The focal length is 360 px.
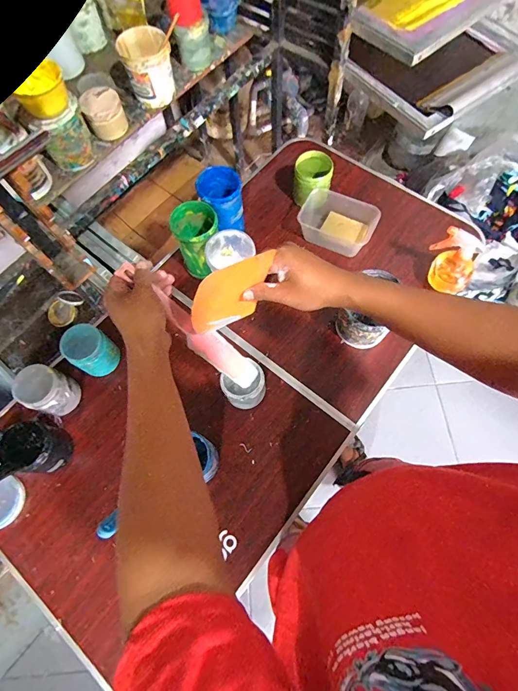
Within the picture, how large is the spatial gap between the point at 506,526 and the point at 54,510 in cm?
75.3

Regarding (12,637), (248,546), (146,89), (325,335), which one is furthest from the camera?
(12,637)

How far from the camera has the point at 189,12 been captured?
0.871m

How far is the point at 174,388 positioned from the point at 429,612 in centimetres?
28.6

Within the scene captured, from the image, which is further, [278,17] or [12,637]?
[12,637]

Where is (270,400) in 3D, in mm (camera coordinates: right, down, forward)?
(24, 115, 746)

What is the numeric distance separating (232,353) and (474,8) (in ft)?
4.116

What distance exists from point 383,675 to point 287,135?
191.8 cm

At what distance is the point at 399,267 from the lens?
33.18 inches

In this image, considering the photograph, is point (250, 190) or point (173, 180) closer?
point (250, 190)

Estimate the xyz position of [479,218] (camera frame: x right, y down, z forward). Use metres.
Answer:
(0.830, -0.479, 1.353)

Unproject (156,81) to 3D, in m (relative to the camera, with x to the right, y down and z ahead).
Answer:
(-0.253, -0.649, 0.884)

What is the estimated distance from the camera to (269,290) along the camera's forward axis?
1.394 feet

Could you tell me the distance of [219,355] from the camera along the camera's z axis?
520mm

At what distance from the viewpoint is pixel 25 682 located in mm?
1132

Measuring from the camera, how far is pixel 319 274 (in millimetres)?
401

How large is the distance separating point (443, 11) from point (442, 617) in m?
1.464

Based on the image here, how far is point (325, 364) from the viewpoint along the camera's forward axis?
76.9 centimetres

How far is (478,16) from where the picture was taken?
1023 mm

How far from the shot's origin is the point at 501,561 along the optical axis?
0.756 ft

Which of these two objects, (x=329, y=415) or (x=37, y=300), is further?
(x=37, y=300)

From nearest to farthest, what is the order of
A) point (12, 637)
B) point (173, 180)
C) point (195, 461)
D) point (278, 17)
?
point (195, 461) < point (278, 17) < point (12, 637) < point (173, 180)

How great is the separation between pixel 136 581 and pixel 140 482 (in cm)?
6.7
